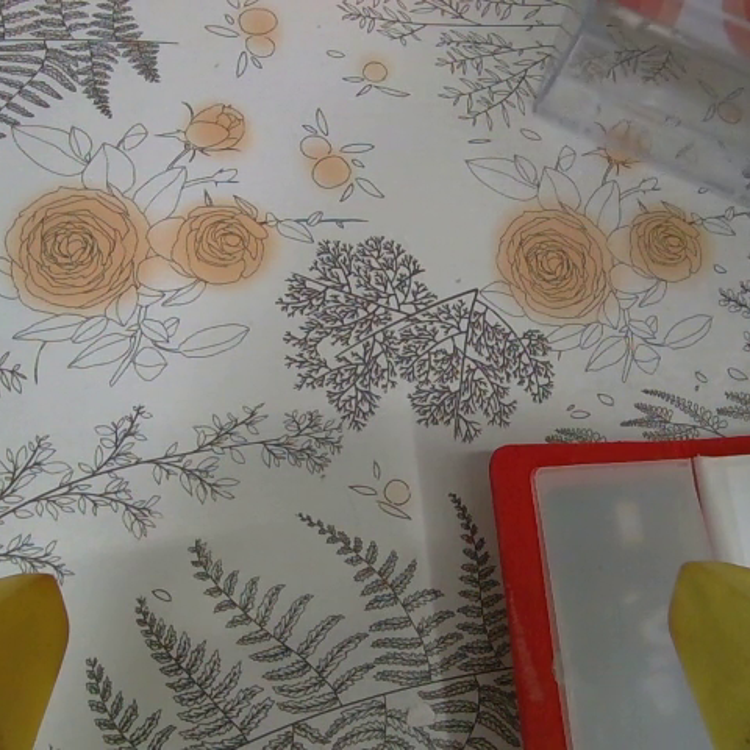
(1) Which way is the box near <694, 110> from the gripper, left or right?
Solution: The side of the gripper that the box near <694, 110> is on is the right.
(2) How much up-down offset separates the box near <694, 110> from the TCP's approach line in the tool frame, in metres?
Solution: The up/down move of the end effector in its own frame that lines it up with the box near <694, 110> is 0.063m up.
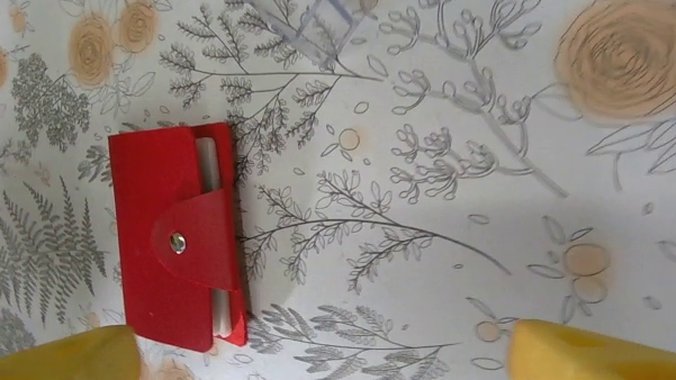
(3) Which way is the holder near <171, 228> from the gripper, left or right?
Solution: The side of the gripper that the holder near <171, 228> is on is the left.
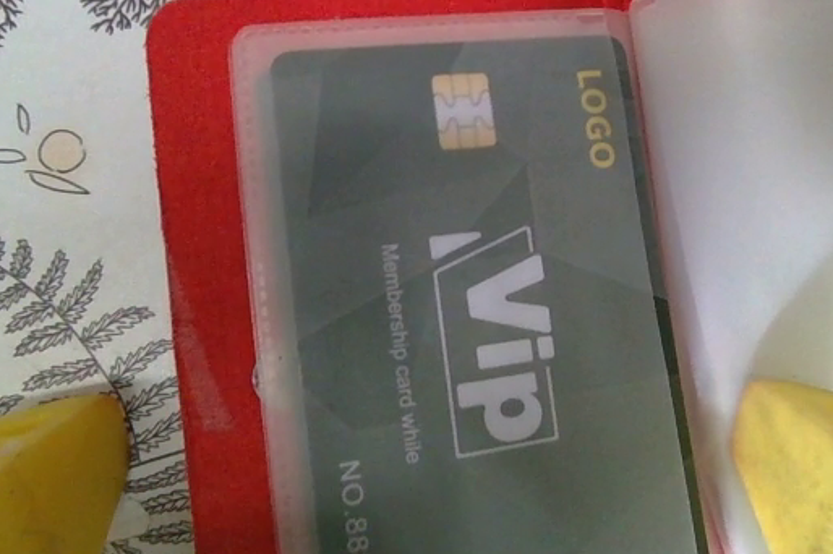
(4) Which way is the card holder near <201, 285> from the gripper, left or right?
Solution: The side of the gripper that the card holder near <201, 285> is on is the left.
